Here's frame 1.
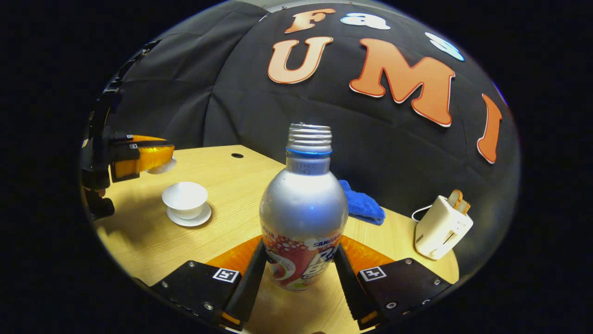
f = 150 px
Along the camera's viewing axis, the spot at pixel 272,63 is 51.2 centimeters out.
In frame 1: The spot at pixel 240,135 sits 71.9 centimeters from the camera.
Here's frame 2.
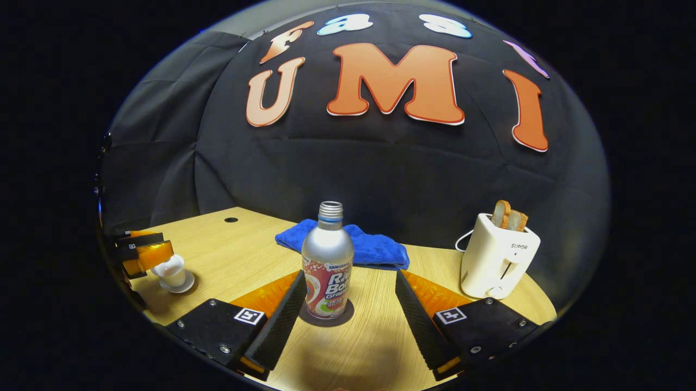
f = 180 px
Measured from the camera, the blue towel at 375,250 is 39.4 centimeters away.
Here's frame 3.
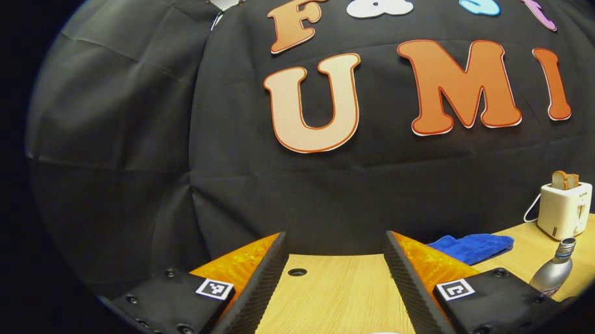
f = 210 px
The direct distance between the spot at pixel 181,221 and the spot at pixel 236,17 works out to 99.1 centimeters.
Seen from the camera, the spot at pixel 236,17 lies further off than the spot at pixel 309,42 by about 9.8 centimeters.
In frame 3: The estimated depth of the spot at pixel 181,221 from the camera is 63.5 centimeters.
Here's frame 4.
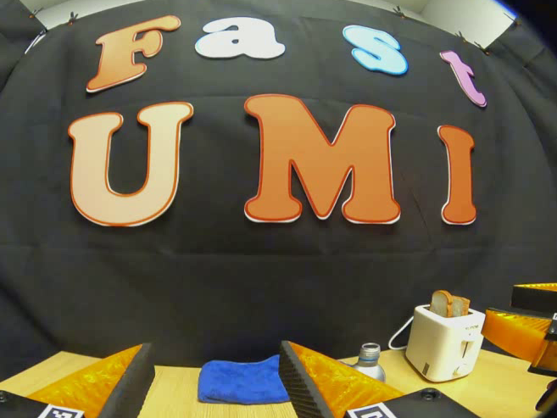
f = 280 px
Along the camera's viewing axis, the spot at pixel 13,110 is 44.1 centimeters out.
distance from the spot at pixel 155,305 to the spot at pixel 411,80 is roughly 101.7 centimeters
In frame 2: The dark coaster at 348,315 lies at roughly 22.2 centimeters from the camera.
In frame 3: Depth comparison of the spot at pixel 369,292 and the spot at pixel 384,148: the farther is the spot at pixel 384,148.
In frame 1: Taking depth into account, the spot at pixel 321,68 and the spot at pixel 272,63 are 26.2 centimeters apart.
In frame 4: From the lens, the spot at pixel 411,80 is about 70.0 centimeters away.
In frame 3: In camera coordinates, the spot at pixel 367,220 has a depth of 56.9 centimeters.
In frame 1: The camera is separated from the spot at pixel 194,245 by 16.9 centimeters.
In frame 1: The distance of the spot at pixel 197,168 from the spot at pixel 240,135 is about 36.8 centimeters.
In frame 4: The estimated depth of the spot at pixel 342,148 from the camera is 58.4 centimeters.
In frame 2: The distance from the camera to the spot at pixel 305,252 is 17.2 centimeters.
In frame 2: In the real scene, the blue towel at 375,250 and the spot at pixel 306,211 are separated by 27.2 centimeters, point to point.
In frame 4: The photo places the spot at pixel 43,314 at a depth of 43.6 centimeters.
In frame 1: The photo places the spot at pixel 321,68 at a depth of 42.3 centimeters.
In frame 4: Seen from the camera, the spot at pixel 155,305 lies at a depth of 51.3 centimeters.
